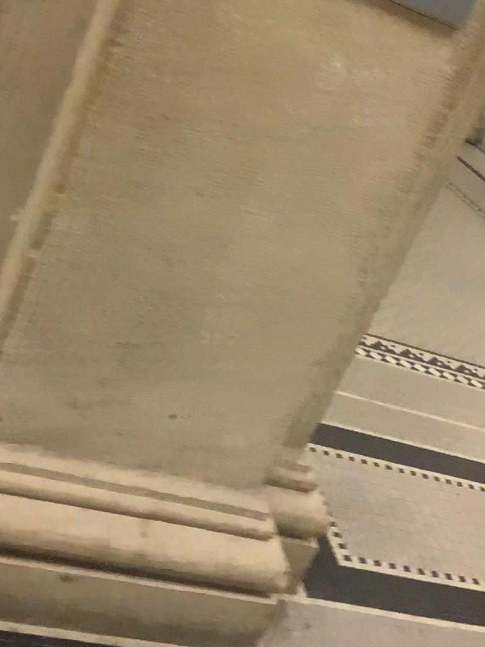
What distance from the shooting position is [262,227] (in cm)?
152

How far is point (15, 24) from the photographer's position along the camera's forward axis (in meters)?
1.45

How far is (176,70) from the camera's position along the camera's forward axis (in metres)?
1.36

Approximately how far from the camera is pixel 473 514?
105 inches

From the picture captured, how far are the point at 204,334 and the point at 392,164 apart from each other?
417 millimetres

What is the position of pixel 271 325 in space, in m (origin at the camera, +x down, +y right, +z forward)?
(0.00, 0.05, 1.61)

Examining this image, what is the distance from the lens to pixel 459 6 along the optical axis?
4.54 feet

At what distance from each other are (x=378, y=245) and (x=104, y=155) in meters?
0.50

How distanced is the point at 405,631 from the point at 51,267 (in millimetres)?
1159

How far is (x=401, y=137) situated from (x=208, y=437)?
0.62 metres

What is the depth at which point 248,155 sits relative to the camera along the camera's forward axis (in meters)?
1.45

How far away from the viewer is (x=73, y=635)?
67.2 inches

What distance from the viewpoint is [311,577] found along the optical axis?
2112 millimetres

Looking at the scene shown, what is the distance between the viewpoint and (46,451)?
64.7 inches

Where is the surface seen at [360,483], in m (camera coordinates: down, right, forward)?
(0.42, 0.32, 2.57)

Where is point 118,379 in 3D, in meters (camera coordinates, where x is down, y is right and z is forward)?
(0.09, -0.21, 1.61)
